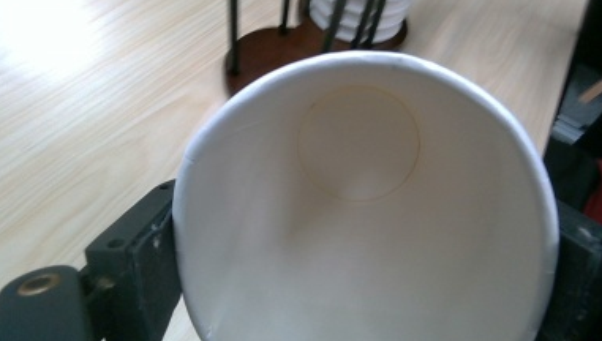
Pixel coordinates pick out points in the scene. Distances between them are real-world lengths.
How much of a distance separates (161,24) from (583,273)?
0.318 meters

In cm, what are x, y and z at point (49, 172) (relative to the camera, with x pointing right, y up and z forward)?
(-15.4, -0.1, 21.1)

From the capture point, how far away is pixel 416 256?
0.332ft

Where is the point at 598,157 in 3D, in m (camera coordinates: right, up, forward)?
(0.430, 0.019, 0.484)

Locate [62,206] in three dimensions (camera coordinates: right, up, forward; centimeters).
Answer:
(-14.0, -2.1, 20.2)

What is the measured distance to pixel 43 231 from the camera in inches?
7.62

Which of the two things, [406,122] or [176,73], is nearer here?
[406,122]

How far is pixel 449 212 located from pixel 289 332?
55 mm

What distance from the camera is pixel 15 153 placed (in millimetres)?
214

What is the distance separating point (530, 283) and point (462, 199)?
27 millimetres

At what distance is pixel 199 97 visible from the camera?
0.257m

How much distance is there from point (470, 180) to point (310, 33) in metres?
0.243

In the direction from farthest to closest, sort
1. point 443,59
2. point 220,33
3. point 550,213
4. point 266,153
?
point 443,59 → point 220,33 → point 266,153 → point 550,213

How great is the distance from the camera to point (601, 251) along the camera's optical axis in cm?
6.0

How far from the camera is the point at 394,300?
0.097m

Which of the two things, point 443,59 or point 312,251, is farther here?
point 443,59

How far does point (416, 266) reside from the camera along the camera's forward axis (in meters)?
0.099

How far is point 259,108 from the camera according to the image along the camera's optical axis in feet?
0.246

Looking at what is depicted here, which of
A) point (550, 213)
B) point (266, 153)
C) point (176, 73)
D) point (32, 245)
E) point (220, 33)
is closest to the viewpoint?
point (550, 213)

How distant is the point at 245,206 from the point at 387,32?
0.256 metres

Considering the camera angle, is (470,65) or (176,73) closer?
(176,73)

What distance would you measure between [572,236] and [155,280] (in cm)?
8.3

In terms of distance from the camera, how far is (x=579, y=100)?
53.90 inches
